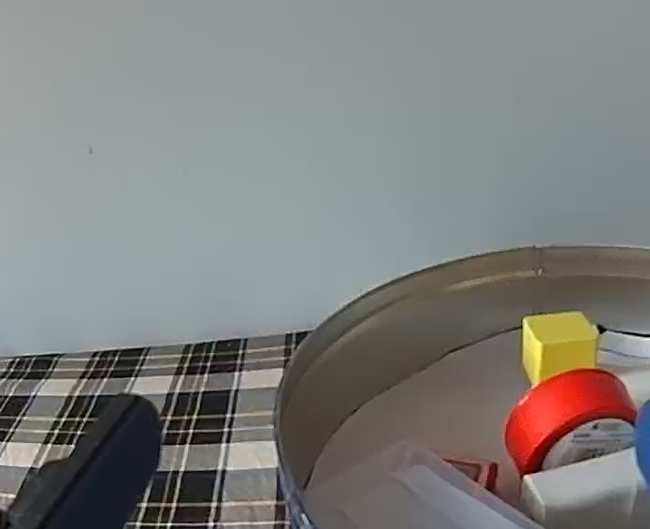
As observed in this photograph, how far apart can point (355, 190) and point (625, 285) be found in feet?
0.575

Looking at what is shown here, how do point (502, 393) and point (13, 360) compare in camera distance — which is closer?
point (502, 393)

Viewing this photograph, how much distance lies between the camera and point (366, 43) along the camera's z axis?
0.332 m

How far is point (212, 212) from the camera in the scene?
366 mm

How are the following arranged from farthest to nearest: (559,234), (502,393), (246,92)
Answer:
1. (559,234)
2. (246,92)
3. (502,393)

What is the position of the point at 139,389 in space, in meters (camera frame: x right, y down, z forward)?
(-0.115, 0.077, 0.339)

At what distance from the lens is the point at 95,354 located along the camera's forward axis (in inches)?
15.08

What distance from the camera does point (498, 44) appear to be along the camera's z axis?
0.333 metres

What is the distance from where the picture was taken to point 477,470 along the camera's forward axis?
0.208 meters

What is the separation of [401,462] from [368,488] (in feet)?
0.053

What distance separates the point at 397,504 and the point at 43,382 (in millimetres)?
279

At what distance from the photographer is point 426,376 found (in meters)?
0.285

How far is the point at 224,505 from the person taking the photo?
0.243 m

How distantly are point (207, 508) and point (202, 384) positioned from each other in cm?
10.7

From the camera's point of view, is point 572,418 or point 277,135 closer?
point 572,418

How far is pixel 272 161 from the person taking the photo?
356 mm

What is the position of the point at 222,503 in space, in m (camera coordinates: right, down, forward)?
(-0.049, 0.108, 0.244)
